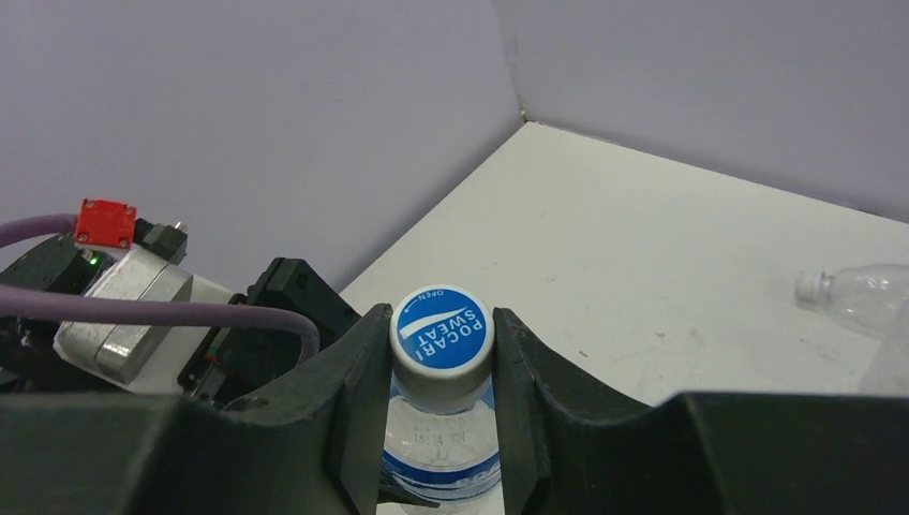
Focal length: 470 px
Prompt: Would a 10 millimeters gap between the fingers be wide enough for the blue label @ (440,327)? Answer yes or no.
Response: No.

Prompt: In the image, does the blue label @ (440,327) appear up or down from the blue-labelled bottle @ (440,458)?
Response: up

